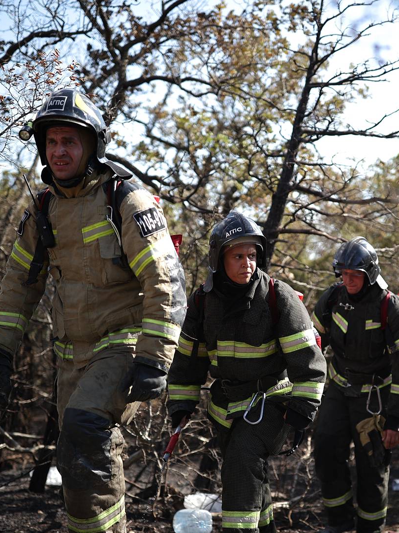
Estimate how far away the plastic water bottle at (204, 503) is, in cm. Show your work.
Edges: (183, 500), (221, 504)
True span: about 31.8 cm
Span in pixels = sqrt((221 - 183)^2 + (504 - 500)^2) = 38 px
Focal length: about 700 px
Distance = focal length * true span / span in pixels = 700 * 31.8 / 38 = 585.8 cm
